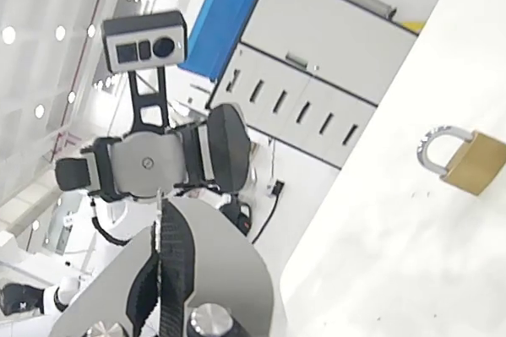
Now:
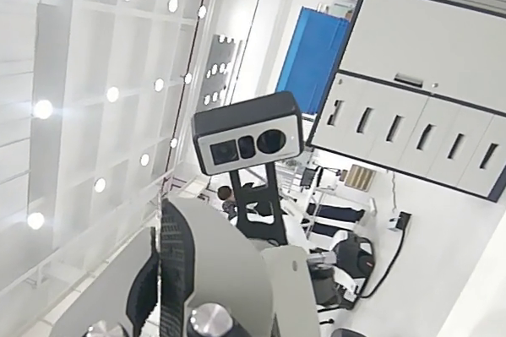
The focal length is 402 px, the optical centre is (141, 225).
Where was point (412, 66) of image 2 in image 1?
[301, 47]
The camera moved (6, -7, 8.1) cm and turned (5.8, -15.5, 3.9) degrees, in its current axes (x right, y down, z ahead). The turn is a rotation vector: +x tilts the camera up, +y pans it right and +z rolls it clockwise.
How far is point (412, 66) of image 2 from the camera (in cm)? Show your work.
Match in image 1: (301, 47)
Lens distortion: too large to triangulate
Depth by eye ≈ 183.2 cm
